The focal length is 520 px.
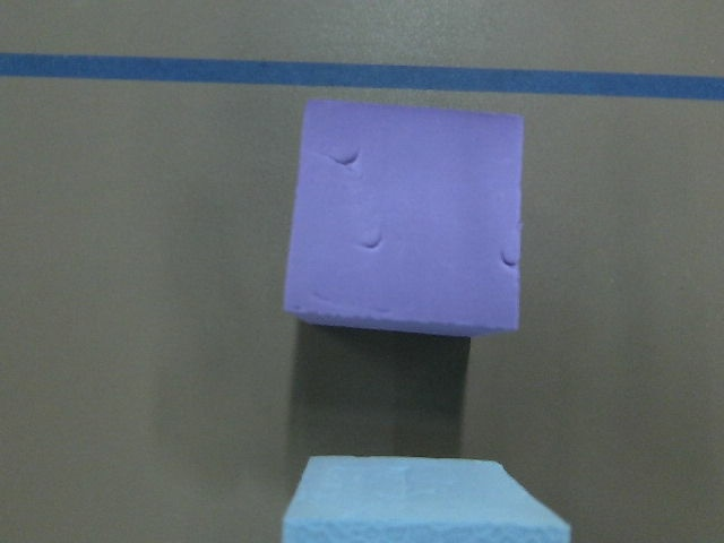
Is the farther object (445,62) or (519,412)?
(445,62)

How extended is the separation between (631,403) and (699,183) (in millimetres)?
90

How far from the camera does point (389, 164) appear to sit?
142 millimetres

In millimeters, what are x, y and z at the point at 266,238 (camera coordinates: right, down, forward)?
(-37, -12, 200)

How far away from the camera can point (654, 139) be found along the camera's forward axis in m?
0.207

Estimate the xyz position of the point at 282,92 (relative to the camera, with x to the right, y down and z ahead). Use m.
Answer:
(-0.032, -0.071, 0.210)

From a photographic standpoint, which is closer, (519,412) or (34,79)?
(519,412)

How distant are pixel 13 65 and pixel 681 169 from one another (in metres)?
0.272

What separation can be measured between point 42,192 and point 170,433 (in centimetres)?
10.7

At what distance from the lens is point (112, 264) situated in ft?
0.654

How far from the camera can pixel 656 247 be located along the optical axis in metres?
0.200

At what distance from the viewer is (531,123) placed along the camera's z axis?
0.208m

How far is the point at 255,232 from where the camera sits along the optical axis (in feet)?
0.658

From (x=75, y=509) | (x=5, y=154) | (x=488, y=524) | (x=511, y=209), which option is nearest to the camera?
(x=488, y=524)

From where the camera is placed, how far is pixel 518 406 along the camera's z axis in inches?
7.51

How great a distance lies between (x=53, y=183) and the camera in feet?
0.671

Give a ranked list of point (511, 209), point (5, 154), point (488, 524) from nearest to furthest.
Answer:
point (488, 524)
point (511, 209)
point (5, 154)

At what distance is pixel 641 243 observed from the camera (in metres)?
0.200

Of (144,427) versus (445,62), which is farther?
(445,62)

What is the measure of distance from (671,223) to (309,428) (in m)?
0.158

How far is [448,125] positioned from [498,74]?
8.4cm

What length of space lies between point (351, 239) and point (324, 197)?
0.045 feet

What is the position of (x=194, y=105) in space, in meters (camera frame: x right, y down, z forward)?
(-0.067, -0.066, 0.209)
